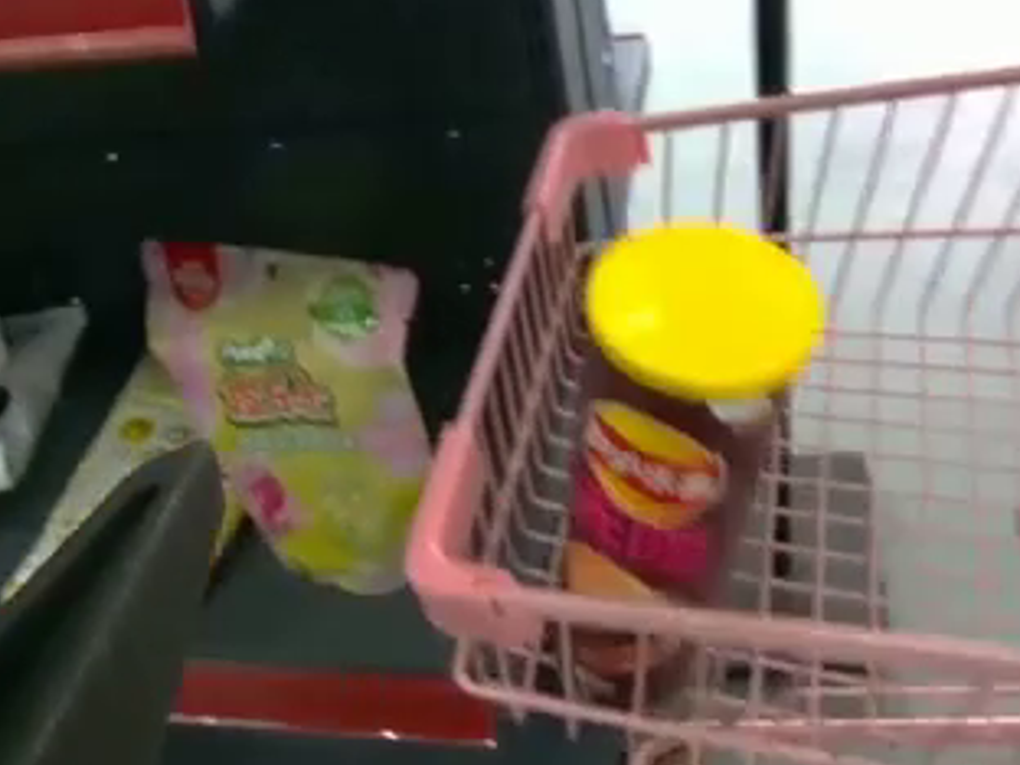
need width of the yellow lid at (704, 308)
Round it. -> The width of the yellow lid at (704, 308) is 7 cm.
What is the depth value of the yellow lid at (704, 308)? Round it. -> In camera coordinates, the yellow lid at (704, 308) has a depth of 30 cm.
